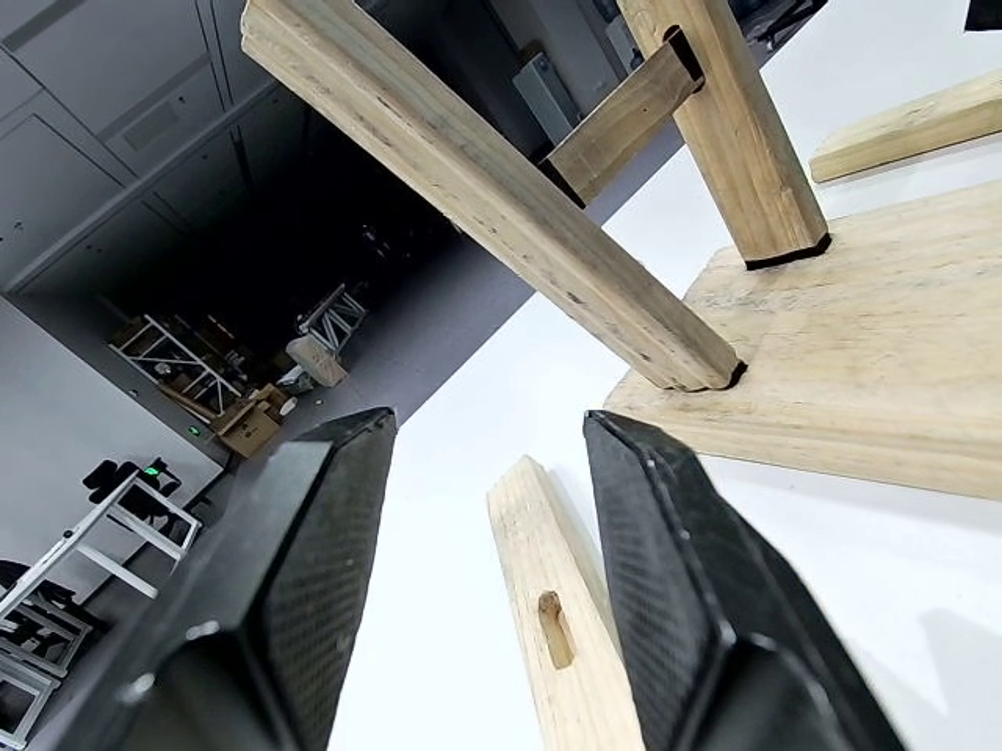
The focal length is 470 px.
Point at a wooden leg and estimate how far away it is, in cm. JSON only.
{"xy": [321, 47], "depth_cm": 13.8}
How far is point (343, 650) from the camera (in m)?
0.073
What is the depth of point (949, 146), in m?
0.262
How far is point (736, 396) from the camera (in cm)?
19.2
